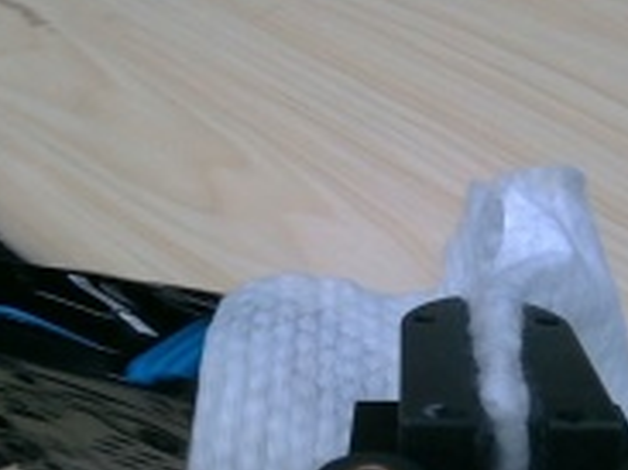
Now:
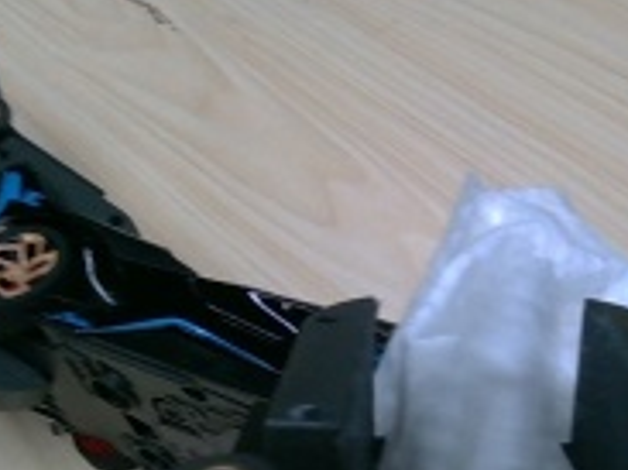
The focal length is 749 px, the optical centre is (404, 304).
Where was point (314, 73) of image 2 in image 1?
[193, 64]
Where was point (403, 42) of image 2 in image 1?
[282, 27]
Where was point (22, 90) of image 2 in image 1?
out of view
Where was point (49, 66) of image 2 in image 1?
out of view
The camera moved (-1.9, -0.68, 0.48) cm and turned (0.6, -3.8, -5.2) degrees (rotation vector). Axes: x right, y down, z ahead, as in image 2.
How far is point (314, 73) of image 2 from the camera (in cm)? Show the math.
In image 1: (193, 64)
Lens distortion: small
Corrected for the turn = (193, 64) rotated by (-0.6, 3.8, 5.2) degrees = (268, 61)
Shift in x = 268 - 314 = -46 px
Pixels from centre = 268 - 404 = -136 px
Depth = (focal length * move right - pixels from centre * move ahead) / shift = (749 * (-1.9) - (-136) * 0.48) / (-46) = (-1423.1 - (-65.28)) / (-46) = -1357.82 / (-46) = 29.5 cm
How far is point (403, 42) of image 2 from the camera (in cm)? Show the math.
In image 1: (282, 27)
Lens distortion: small
Corrected for the turn = (282, 27) rotated by (-0.6, 3.8, 5.2) degrees = (358, 30)
Shift in x = 358 - 403 = -45 px
Pixels from centre = 358 - 404 = -46 px
Depth = (focal length * move right - pixels from centre * move ahead) / shift = (749 * (-1.9) - (-46) * 0.48) / (-45) = (-1423.1 - (-22.08)) / (-45) = -1401.02 / (-45) = 31.1 cm
